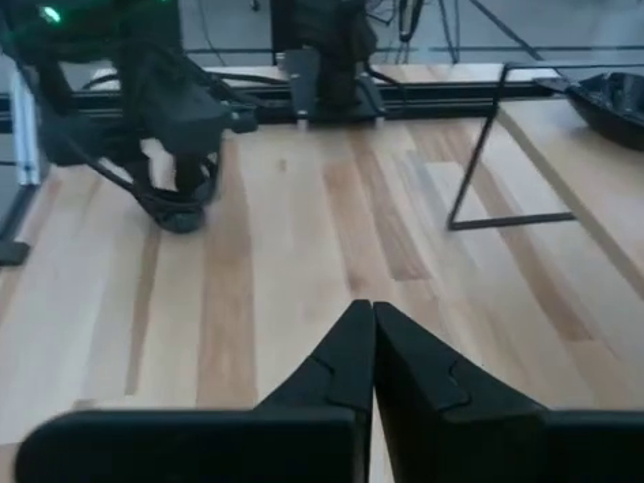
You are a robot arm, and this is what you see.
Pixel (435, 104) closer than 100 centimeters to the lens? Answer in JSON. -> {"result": true}
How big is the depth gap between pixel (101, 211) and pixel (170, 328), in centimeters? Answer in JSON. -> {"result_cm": 10.6}
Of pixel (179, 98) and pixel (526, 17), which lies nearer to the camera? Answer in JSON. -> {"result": "pixel (179, 98)"}
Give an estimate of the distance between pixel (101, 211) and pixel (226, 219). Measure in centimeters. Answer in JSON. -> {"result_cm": 13.9}
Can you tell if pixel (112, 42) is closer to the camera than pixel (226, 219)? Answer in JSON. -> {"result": true}
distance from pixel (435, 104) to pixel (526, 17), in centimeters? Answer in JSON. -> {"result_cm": 336.4}
